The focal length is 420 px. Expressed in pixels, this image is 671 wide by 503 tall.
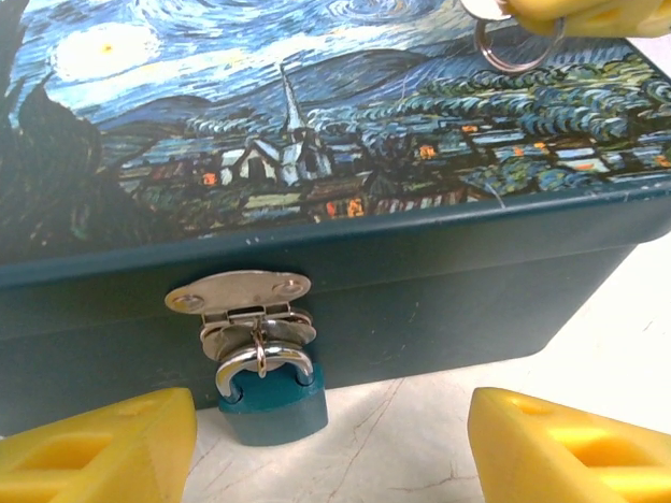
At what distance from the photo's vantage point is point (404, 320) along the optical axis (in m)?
0.093

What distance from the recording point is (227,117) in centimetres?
7.7

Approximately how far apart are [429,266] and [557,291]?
1.58 inches

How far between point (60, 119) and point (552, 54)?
0.098 metres

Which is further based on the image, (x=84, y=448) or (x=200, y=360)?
(x=200, y=360)

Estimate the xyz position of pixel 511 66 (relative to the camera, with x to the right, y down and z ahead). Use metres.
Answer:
(0.035, -0.037, 0.085)

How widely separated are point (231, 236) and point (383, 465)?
0.265ft

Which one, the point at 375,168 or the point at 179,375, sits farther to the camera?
the point at 179,375

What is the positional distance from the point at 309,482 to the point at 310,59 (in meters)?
0.101

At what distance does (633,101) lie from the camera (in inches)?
3.05

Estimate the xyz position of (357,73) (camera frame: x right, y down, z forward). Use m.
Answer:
(0.004, -0.036, 0.084)

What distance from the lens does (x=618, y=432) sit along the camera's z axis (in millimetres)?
70

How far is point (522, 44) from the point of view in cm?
8.9

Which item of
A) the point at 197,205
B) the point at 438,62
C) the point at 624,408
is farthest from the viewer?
the point at 624,408

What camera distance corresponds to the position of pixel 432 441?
113mm

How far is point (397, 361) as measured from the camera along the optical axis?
112 mm

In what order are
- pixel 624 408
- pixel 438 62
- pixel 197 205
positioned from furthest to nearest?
pixel 624 408
pixel 438 62
pixel 197 205

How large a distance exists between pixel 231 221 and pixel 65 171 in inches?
1.25

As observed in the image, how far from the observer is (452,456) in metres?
0.111

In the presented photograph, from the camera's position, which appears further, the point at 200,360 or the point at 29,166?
the point at 200,360

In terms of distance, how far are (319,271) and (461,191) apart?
0.025 metres

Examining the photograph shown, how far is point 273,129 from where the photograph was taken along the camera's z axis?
2.93 inches

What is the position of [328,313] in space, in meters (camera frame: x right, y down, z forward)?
(-0.001, 0.012, 0.084)
